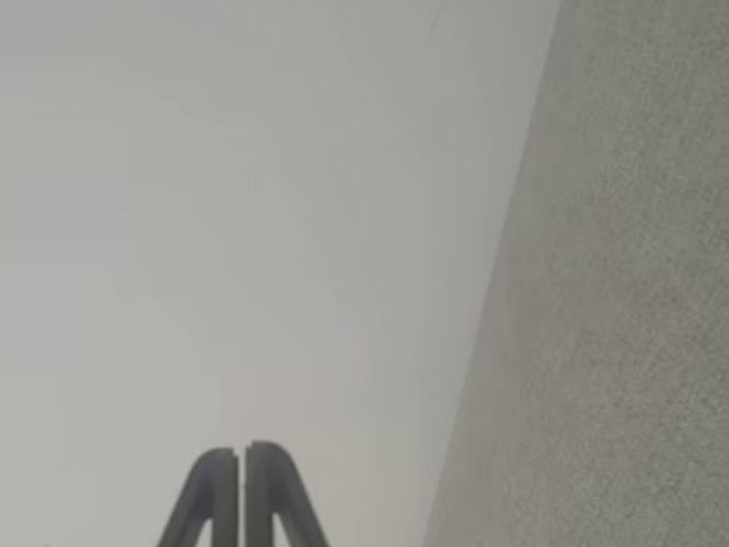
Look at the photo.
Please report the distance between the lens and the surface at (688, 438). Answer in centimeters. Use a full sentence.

The surface at (688, 438) has a depth from the camera of 23.9 centimeters.

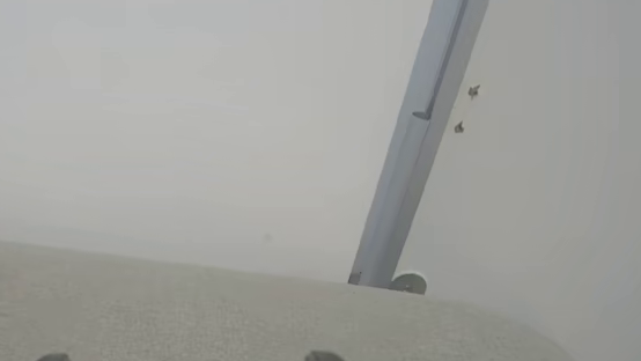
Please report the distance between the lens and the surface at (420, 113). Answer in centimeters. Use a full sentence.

The surface at (420, 113) has a depth from the camera of 66.0 centimeters.

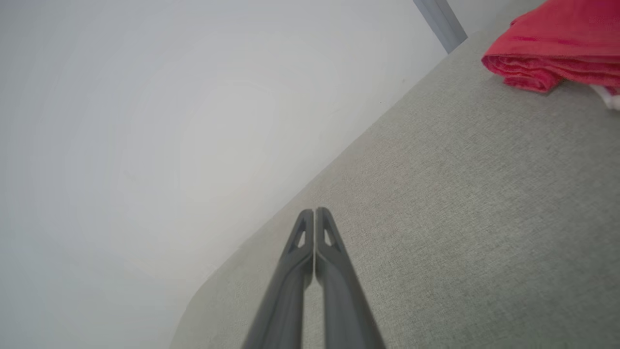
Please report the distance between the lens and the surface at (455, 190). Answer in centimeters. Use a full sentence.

The surface at (455, 190) has a depth from the camera of 20.6 centimeters.

